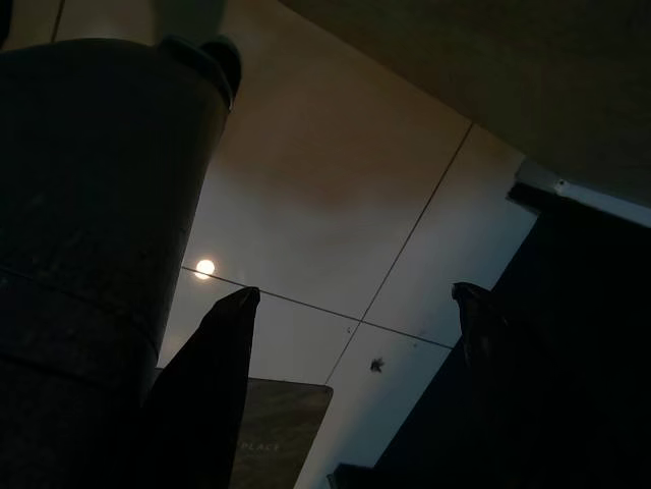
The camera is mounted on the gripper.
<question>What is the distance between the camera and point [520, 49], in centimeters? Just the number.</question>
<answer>27.3</answer>
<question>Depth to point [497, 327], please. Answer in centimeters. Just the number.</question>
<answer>9.0</answer>
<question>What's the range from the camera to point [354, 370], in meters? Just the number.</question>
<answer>0.862</answer>
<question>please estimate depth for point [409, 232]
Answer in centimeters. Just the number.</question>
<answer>76.8</answer>
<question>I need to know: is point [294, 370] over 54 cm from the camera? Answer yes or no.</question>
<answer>Yes</answer>
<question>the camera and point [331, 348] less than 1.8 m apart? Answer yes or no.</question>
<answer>Yes</answer>
